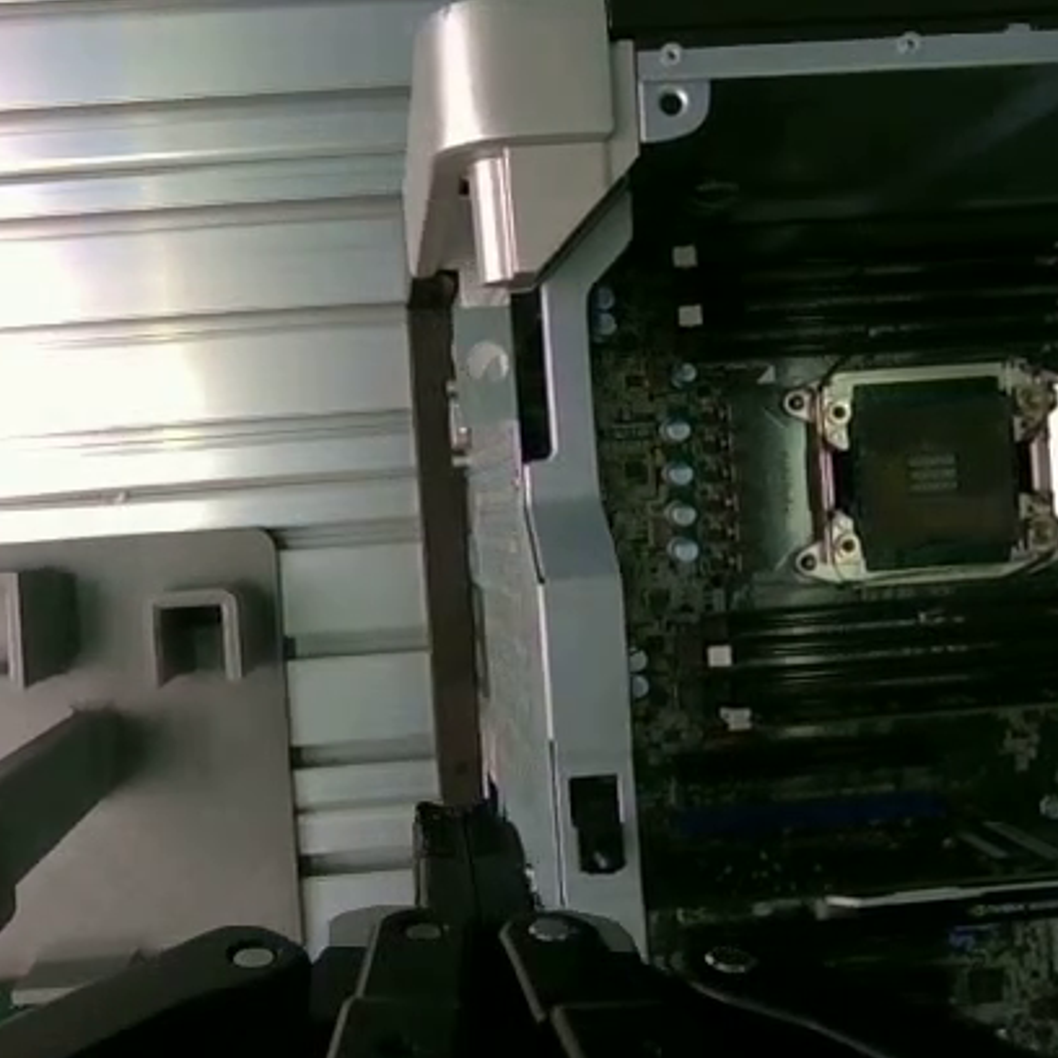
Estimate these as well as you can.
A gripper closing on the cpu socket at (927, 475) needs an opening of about 84 millimeters.
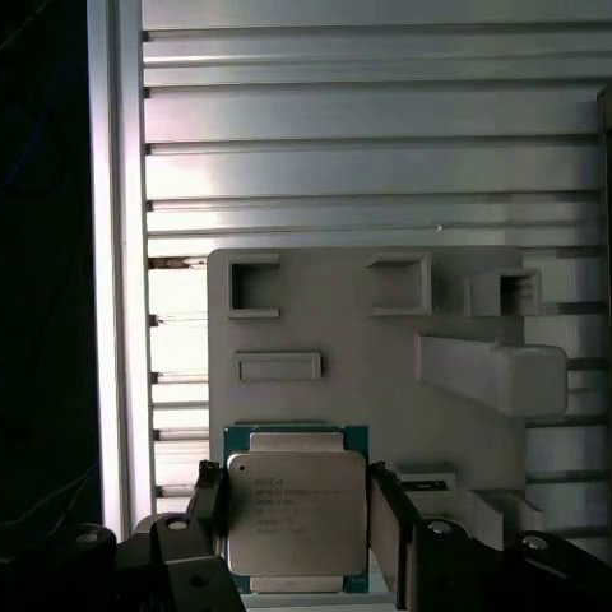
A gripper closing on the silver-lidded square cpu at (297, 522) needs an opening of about 40 millimeters.
